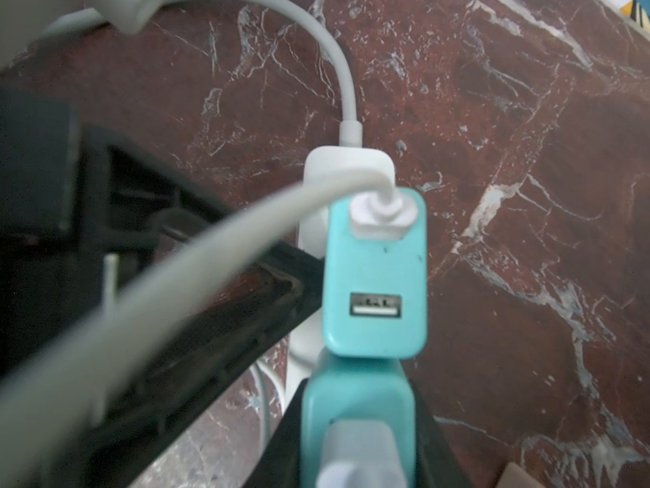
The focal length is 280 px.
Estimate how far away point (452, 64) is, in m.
0.170
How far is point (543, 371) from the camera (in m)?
0.138
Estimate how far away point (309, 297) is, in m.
0.103
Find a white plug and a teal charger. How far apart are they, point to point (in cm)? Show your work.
White plug: pixel (382, 216), depth ≈ 6.8 cm
Teal charger: pixel (374, 292), depth ≈ 6.8 cm
Offset in the image plane ≈ 1.7 cm
Depth offset = 6.8 − 6.8 = 0.0 cm
Distance = √(offset in the image plane² + depth offset²) = √(1.7² + 0.0²) = 1.7 cm
